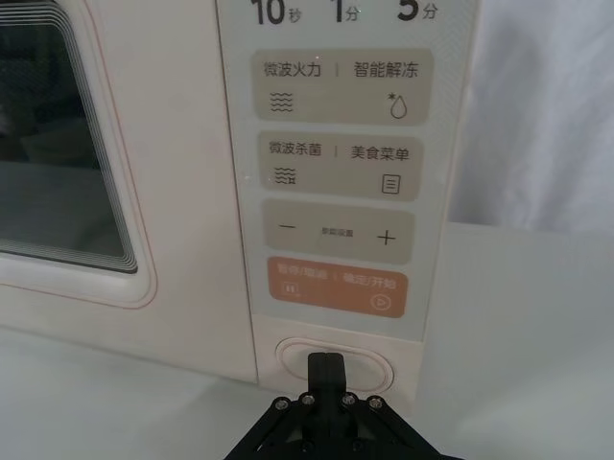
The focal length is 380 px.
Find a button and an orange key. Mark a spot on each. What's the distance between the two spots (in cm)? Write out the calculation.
Button: at (369, 356), depth: about 17.4 cm
Orange key: at (337, 288), depth: about 16.0 cm
Difference in the image plane: about 3.7 cm
Depth difference = 17.4 - 16.0 = 1.4 cm
Total distance = sqrt(difference in the image plane^2 + depth difference^2) = sqrt(3.7^2 + 1.4^2) = 4.0 cm
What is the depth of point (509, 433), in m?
0.20
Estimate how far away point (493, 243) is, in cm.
35.8
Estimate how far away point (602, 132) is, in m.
0.40
